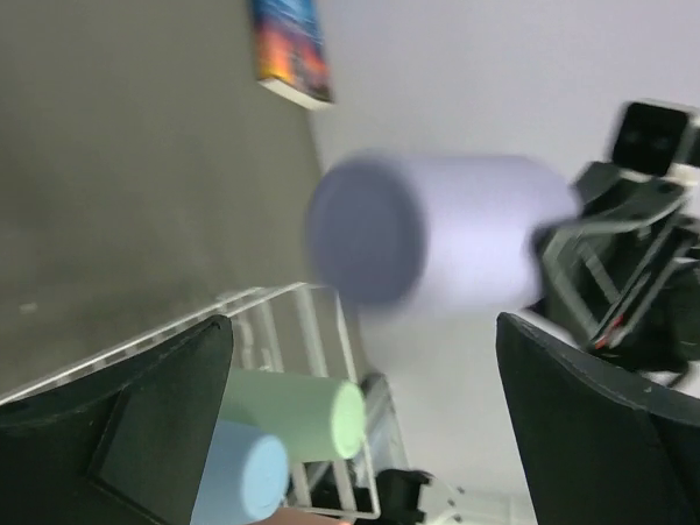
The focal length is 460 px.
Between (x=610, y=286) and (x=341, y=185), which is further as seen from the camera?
(x=610, y=286)

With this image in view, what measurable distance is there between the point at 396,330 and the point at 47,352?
607 millimetres

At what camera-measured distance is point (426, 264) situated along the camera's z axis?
0.534 feet

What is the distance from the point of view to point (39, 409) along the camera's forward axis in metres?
0.07

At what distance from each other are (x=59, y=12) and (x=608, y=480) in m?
0.47

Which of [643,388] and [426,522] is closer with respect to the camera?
[643,388]

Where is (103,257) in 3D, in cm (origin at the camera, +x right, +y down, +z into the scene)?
(-20.4, -0.4, 37.8)

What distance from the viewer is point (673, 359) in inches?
12.32

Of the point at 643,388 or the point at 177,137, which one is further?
the point at 177,137

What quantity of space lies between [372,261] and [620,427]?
0.11 meters

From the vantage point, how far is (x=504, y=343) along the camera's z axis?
13.6 centimetres

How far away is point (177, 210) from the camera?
46.0cm

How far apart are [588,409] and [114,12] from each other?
500mm

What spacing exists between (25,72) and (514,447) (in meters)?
0.87

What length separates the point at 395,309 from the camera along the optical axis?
172 mm

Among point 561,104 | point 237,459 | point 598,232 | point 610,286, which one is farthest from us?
point 561,104

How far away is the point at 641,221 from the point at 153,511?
0.803 feet

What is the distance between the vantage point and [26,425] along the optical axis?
0.06 m

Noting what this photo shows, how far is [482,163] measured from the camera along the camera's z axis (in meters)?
0.20

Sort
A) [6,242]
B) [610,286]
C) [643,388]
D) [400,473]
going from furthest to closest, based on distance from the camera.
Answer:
[400,473]
[6,242]
[610,286]
[643,388]

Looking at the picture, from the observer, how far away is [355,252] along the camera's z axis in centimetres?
17.8

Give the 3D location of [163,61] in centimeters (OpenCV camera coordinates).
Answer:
(-19.2, -20.7, 46.9)

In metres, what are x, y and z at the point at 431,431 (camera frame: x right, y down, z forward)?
(0.158, 0.328, 0.875)
